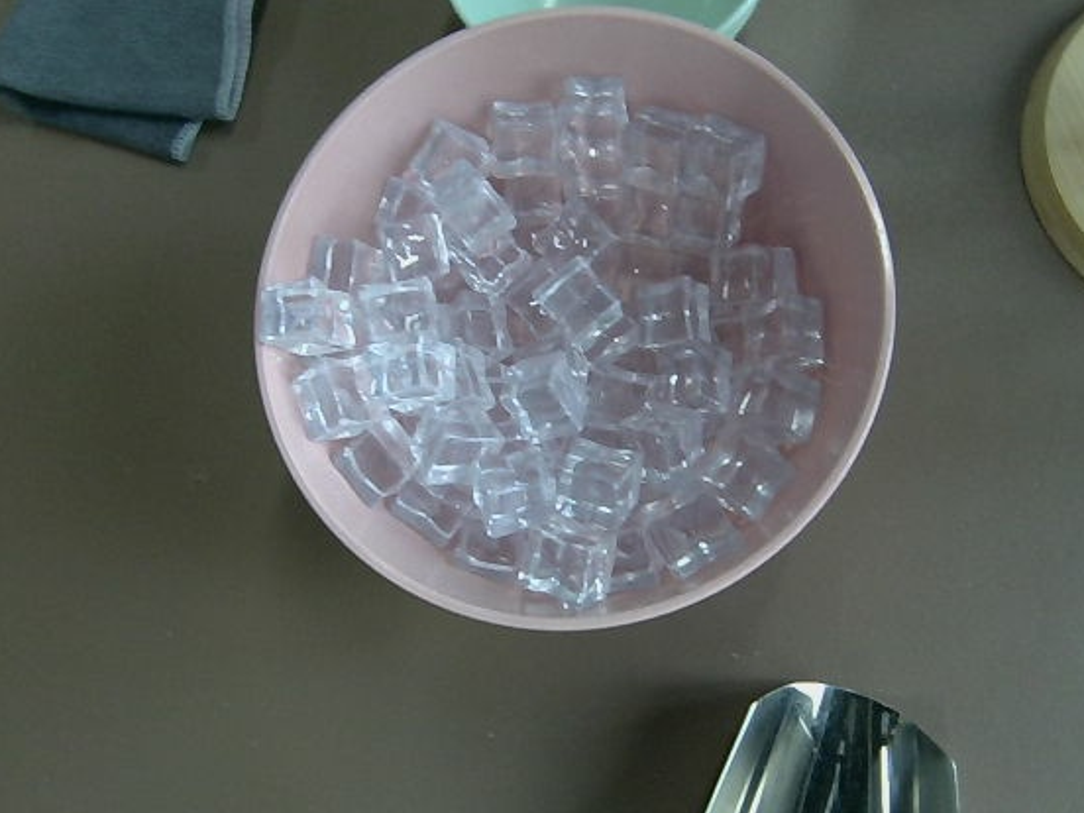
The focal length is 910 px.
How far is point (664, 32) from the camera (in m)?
0.30
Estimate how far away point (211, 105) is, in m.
0.42
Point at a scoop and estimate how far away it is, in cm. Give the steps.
Position in the image: (831, 810)
Edges: (713, 795), (955, 795)
Size in the image = 955 - 713 = 242 px
Real size ≈ 8.1 cm
Distance from the camera = focal length × real size / size in the image = 910 × 8.1 / 242 = 30.5 cm
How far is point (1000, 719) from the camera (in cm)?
32.9
